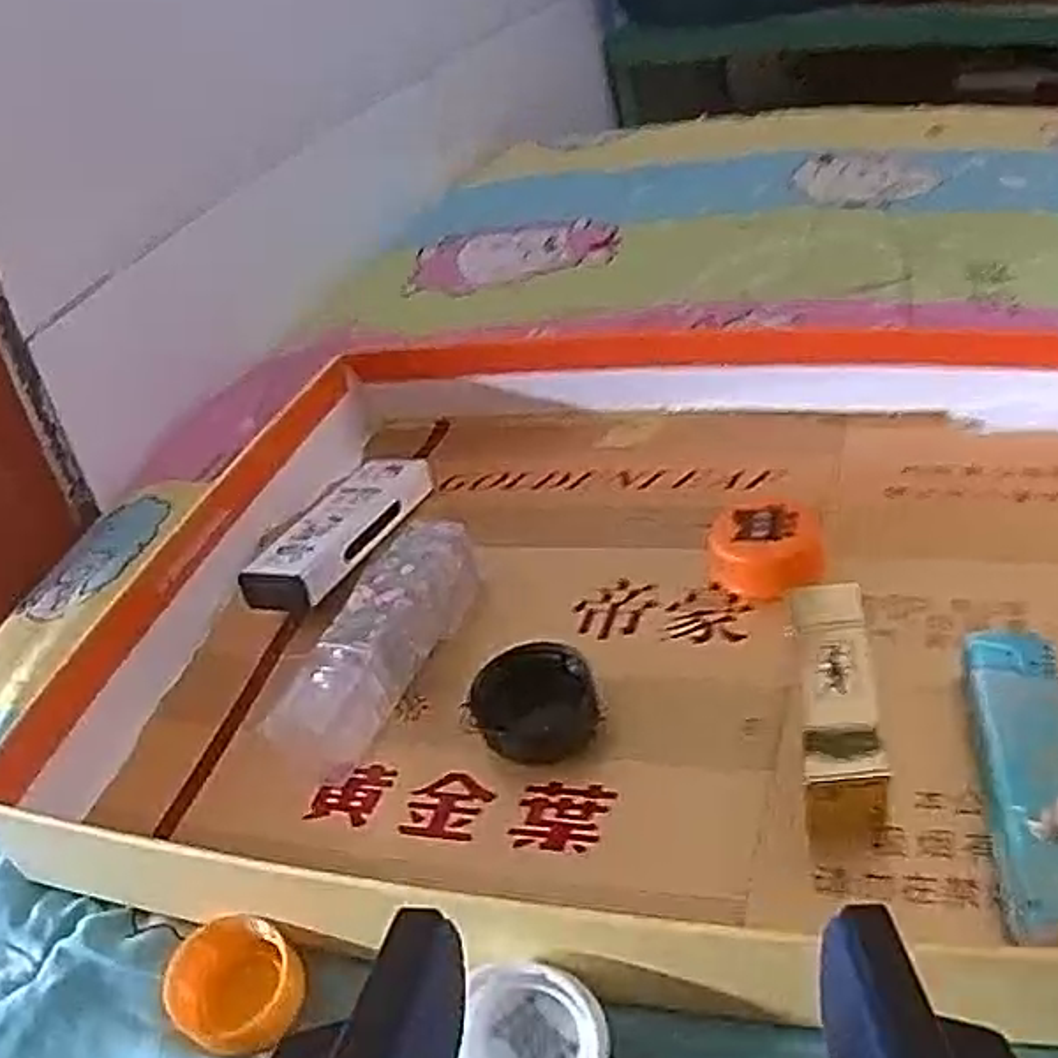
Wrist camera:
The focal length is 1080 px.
To get the gold lighter seen at (x=840, y=730) more centred, should the arm rotate the camera a bit right?
Yes
Suppose a tracker confused the two and placed the orange round sharpener at the light blue lighter seen at (x=1043, y=792)'s location. In the image, is its error toward the left or right?
Right
If the orange round sharpener and the white cap seen at (x=531, y=1039) were both pushed rightward across the camera's view, which of the white cap seen at (x=531, y=1039) or the orange round sharpener would be in the lead?
The orange round sharpener
When a scanner sweeps this picture from top to bottom, does it reach the black cap seen at (x=540, y=704) later than the orange cap seen at (x=235, y=981)?
No
If you spun the picture half a turn, which of the orange round sharpener or the gold lighter seen at (x=840, y=730) would sit higher in the frame?
The gold lighter
If the gripper were lined up over the gold lighter seen at (x=840, y=730) but meant to reach the light blue lighter seen at (x=1043, y=792), which way should it shift in the image, right or left?
Right
